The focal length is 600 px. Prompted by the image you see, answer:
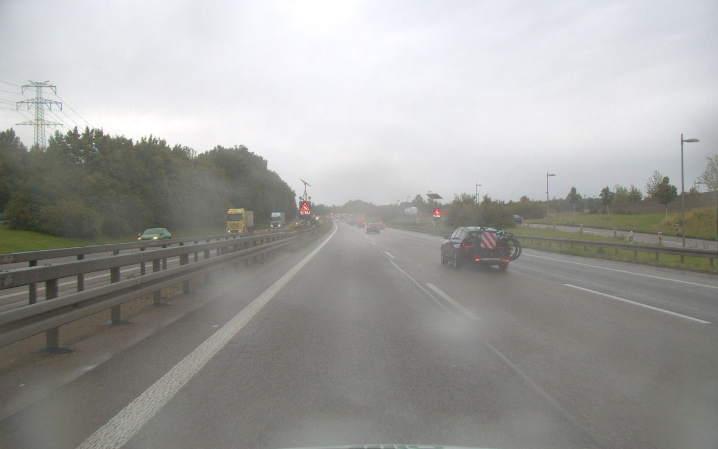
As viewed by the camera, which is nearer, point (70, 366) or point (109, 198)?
point (70, 366)

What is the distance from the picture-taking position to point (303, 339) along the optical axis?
26.1ft

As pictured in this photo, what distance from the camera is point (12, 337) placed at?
560 cm

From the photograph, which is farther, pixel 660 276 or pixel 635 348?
pixel 660 276

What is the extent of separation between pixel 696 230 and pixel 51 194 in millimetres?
60362

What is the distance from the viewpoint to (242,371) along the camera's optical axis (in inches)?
248

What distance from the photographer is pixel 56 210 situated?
58.5 meters

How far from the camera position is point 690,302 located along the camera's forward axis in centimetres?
1235

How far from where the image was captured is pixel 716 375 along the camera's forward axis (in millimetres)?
6295

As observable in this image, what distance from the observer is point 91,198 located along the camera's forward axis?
229 feet

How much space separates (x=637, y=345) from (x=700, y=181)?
7636 centimetres

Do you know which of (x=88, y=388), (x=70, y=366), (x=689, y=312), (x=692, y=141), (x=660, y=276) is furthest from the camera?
(x=692, y=141)

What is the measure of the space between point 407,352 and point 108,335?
4.22 meters

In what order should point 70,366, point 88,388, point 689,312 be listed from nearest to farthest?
point 88,388, point 70,366, point 689,312

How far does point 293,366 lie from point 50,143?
7654 cm

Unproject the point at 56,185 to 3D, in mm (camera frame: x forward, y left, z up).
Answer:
(61386, 31335, 3409)

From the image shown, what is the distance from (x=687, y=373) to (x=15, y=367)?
720cm

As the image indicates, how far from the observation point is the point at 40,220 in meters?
57.7

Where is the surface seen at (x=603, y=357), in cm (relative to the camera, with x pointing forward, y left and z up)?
(713, -281, -154)

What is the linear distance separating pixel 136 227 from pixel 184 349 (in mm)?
74458

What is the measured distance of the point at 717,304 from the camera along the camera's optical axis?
1216 cm

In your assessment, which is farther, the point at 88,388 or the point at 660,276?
the point at 660,276

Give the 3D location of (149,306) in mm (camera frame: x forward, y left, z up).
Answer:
(11407, 4078, -1537)
